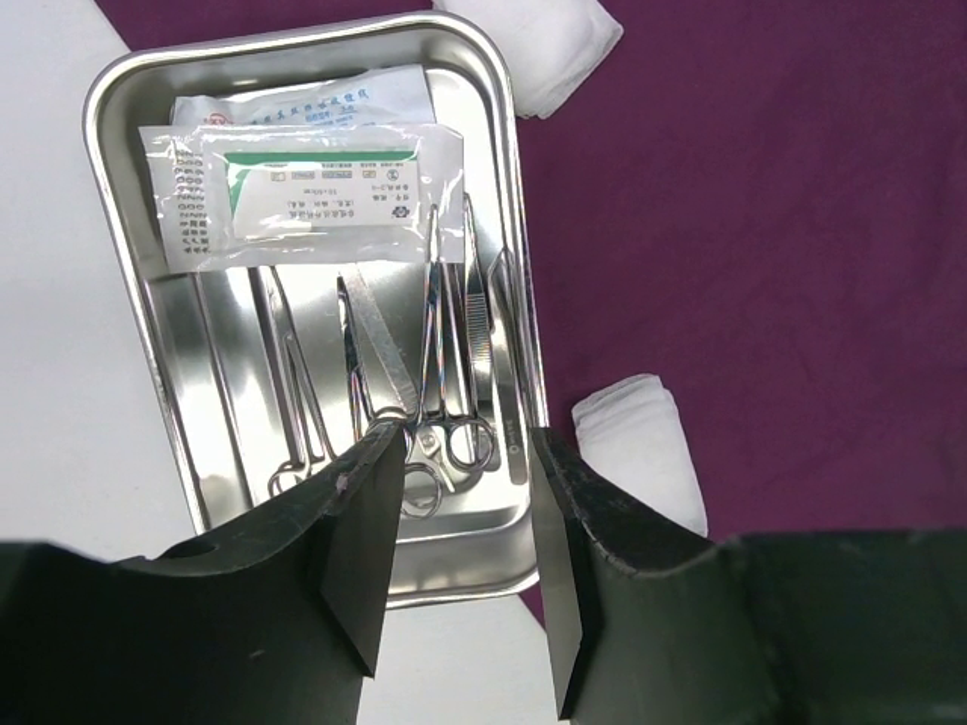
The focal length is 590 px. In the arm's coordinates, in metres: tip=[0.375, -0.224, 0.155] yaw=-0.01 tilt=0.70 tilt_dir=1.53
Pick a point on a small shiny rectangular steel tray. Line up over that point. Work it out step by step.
Small shiny rectangular steel tray: at (203, 336)
Where the gripper would land: (467, 350)
Offset right in the image ~ -0.124 m
Offset up in the image ~ 0.009 m
Image right, in the arm's axes = (cos(yaw), sin(yaw)) = (cos(-0.01), sin(-0.01)) = (1.000, -0.010)
Image up, in the arm's axes = (-sin(yaw), cos(yaw)) = (0.010, 1.000)
Move = offset right * image right + offset up * image up = -0.124 * (1.000, -0.010) + 0.009 * (0.010, 1.000) = (-0.124, 0.010) m
New position = tip + move = (0.375, -0.224) + (-0.124, 0.010) = (0.251, -0.214) m
Length of the move = sqrt((-0.124)**2 + 0.010**2) = 0.124 m
Lined up already (within 0.02 m)? 0.124 >= 0.02, so no
